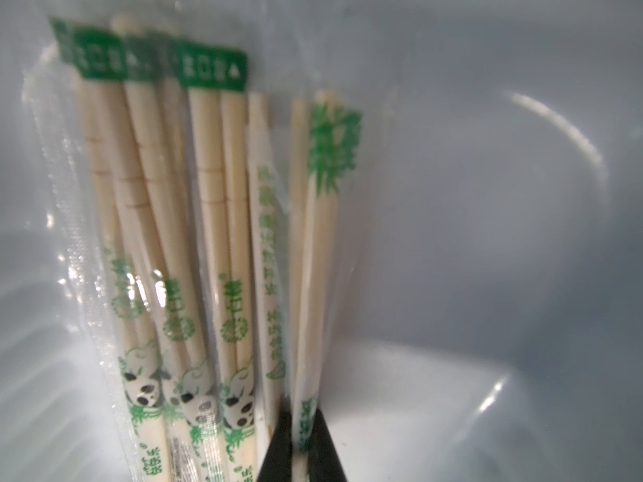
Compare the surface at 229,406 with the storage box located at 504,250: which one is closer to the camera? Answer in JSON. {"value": "storage box located at 504,250"}
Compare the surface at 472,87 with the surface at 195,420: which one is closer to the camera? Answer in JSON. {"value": "surface at 472,87"}
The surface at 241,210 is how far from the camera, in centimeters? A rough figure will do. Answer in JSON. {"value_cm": 6}
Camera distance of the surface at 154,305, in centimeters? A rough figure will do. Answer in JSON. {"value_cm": 7}
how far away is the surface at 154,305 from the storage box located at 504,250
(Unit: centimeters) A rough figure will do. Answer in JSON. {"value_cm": 9}
